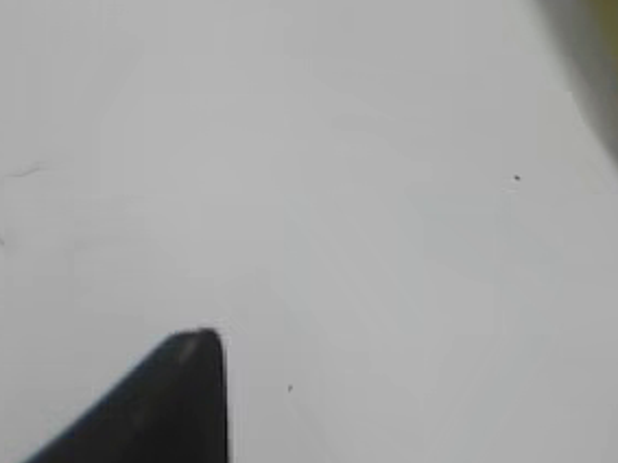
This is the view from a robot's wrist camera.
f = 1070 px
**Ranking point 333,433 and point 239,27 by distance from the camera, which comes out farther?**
point 239,27

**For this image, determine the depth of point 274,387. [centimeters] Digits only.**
37.5

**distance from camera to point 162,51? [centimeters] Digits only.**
47.1

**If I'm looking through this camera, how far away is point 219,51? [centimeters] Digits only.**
47.0

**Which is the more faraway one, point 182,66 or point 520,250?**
point 182,66

